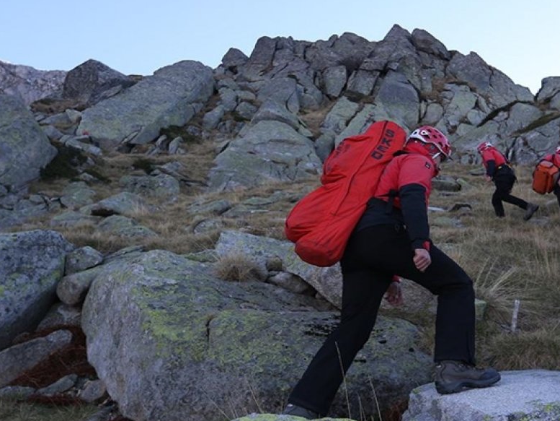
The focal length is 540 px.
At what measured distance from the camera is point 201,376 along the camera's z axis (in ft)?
17.3

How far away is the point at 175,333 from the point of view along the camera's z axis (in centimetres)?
573

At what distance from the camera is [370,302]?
4.24 metres

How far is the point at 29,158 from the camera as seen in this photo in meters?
24.1

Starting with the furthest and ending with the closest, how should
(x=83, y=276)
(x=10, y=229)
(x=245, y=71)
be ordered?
(x=245, y=71), (x=10, y=229), (x=83, y=276)

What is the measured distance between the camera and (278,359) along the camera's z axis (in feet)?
17.1

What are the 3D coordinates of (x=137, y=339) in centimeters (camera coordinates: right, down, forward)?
(-149, 136, 590)

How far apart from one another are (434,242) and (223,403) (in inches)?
257

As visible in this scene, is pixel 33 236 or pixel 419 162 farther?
pixel 33 236

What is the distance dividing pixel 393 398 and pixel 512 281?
349 cm

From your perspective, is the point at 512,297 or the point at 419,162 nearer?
the point at 419,162

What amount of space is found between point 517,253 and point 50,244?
314 inches

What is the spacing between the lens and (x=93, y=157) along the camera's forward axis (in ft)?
94.7

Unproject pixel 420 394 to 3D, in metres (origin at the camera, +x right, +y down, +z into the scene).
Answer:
(1.06, 1.38, 3.95)

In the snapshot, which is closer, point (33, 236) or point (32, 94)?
point (33, 236)

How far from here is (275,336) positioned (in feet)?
18.2

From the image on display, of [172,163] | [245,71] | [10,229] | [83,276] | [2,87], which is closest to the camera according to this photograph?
[83,276]

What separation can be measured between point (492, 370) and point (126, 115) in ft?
123

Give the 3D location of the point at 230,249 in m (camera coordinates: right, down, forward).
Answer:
(-0.78, 0.62, 8.77)

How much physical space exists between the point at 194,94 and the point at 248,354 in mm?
41159

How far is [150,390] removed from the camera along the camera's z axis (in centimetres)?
536

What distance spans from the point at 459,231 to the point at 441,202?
6444mm

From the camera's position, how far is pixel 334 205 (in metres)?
4.16
